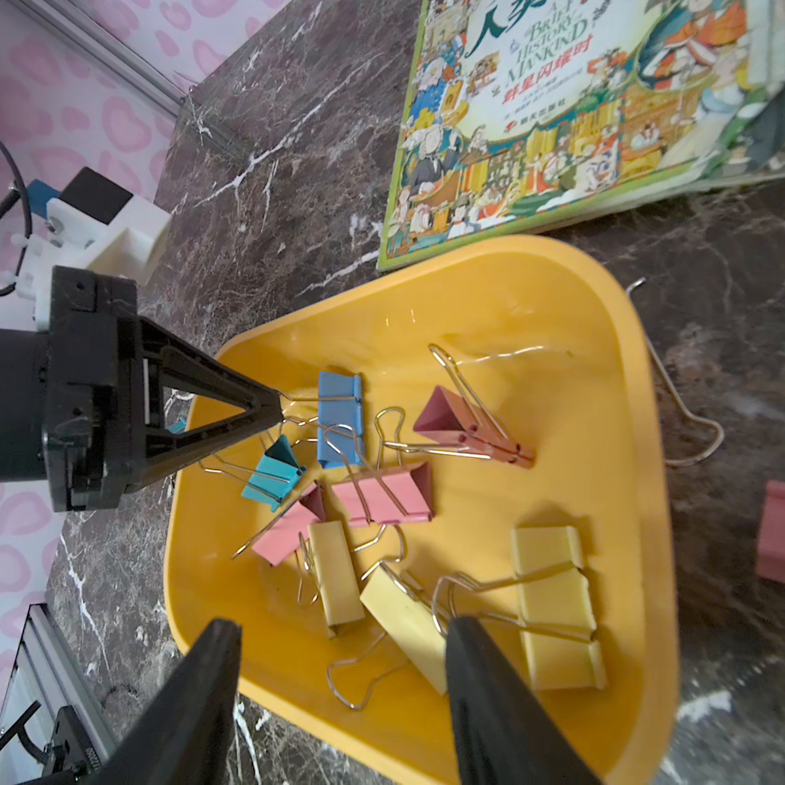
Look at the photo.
Prompt: What forward distance along the approach axis separates the fingertips from the book, in m?
Response: 0.177m

Prompt: What's the left-right and up-down distance between where the gripper is pointing and the book, in m?
Response: right 0.113m, up 0.107m

Prompt: Camera-to-pink clip at (407, 481) range, in m?
Response: 0.211m

Prompt: The pink clip at (407, 481) is to the right of the end effector, true? Write 1 for yes and 0 for no.
Response: 1

